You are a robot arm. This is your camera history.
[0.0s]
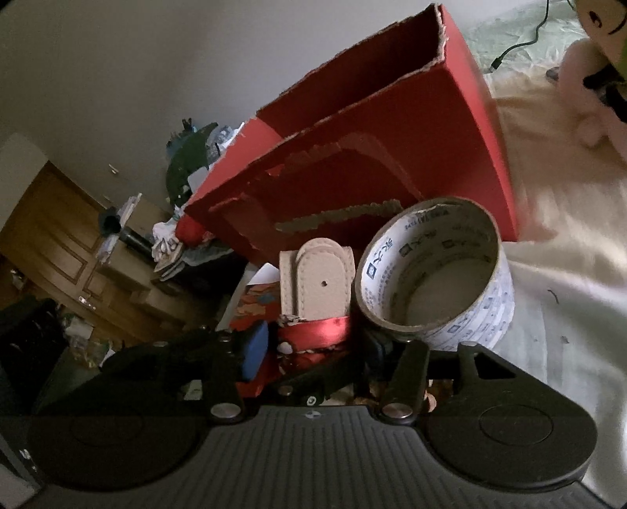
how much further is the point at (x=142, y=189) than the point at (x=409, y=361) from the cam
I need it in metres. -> 1.44 metres, approximately.
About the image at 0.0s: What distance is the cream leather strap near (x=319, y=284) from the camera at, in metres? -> Approximately 0.15 metres.
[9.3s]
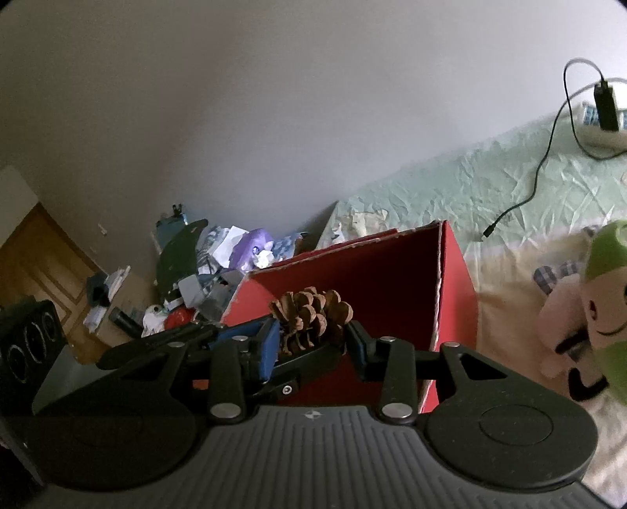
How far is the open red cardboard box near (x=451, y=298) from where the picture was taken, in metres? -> Around 0.21 metres.
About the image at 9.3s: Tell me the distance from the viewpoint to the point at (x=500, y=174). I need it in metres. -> I'd estimate 0.41 metres.
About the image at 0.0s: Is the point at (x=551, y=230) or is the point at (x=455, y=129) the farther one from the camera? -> I think the point at (x=551, y=230).
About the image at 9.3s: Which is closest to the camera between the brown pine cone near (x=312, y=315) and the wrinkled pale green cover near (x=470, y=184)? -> It's the brown pine cone.
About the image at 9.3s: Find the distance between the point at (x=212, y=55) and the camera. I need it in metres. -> Estimated at 0.53 metres.
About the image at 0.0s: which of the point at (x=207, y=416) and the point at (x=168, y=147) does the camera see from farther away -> The point at (x=168, y=147) lies farther out.
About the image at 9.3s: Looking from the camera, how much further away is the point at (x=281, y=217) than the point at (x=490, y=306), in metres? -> The point at (x=281, y=217) is farther by 0.58 metres.
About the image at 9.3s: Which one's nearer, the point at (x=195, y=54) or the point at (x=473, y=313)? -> The point at (x=473, y=313), I think.
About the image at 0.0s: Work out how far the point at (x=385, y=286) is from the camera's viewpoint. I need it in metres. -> Estimated at 0.18 metres.
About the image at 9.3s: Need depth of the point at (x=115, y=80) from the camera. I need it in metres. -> 0.64 metres or so.
